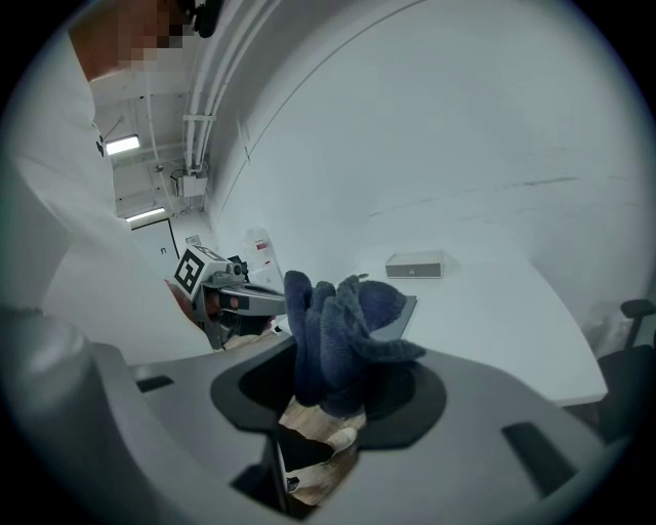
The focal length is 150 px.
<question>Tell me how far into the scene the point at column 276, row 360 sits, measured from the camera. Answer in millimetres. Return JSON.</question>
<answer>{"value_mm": 76}</answer>
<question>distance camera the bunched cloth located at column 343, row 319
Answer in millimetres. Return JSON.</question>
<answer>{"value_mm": 87}</answer>
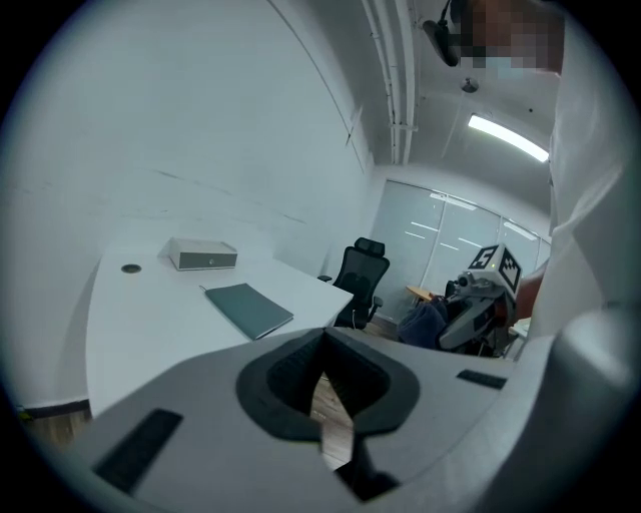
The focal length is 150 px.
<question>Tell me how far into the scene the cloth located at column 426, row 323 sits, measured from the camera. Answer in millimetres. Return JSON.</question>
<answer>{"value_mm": 148}</answer>
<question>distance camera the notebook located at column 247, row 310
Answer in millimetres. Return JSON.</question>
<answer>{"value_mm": 347}</answer>
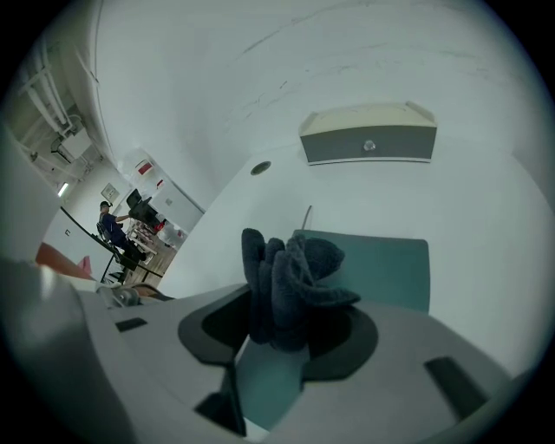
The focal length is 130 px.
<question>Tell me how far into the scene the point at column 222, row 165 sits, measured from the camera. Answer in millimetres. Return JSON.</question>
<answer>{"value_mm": 575}</answer>
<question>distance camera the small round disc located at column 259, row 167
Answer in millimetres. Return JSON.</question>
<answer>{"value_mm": 360}</answer>
